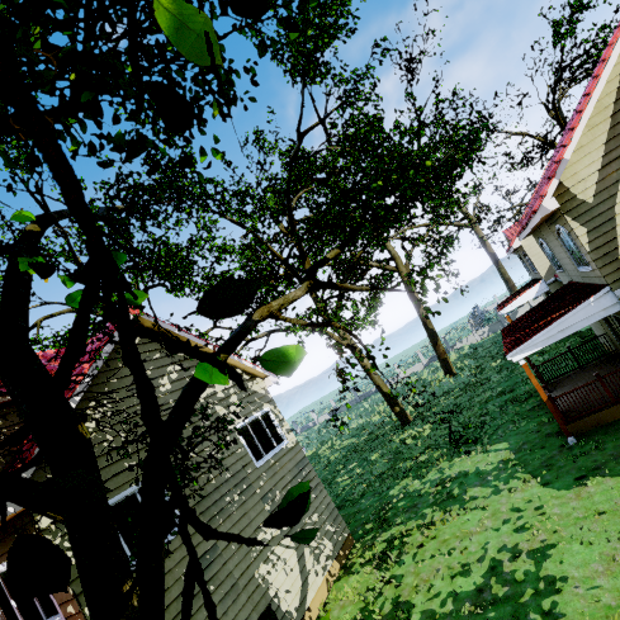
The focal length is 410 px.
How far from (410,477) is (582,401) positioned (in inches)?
291

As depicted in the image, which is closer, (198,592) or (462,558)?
(198,592)

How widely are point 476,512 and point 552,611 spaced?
4370 mm

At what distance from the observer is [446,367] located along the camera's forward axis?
31196 millimetres

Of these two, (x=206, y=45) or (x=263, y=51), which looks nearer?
(x=206, y=45)

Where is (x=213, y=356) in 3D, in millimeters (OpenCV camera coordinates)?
(-261, 135, 1127)

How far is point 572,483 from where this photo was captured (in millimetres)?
9396

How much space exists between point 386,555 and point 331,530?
218 cm

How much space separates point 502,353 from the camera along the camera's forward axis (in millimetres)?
29434

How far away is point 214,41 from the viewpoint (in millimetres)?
1086

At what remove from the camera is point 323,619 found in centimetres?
115

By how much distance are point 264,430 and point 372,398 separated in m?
34.2

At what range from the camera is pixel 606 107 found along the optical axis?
10365 millimetres

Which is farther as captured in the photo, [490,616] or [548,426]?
[548,426]

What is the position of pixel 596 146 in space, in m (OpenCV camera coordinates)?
(7.49, -4.21, 10.49)

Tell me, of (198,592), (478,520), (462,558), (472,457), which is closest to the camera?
(198,592)

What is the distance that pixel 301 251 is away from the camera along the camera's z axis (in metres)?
26.2

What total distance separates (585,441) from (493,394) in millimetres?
9483

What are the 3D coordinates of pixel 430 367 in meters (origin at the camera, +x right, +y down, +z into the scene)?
(12.98, 6.26, 42.31)

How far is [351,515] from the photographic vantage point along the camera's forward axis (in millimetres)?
15752

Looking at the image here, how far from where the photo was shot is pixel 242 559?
9577 mm

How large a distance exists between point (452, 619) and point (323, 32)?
18.8m

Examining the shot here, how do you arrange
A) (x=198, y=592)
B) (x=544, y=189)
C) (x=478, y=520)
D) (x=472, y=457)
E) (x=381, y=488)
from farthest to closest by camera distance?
(x=381, y=488)
(x=472, y=457)
(x=544, y=189)
(x=478, y=520)
(x=198, y=592)
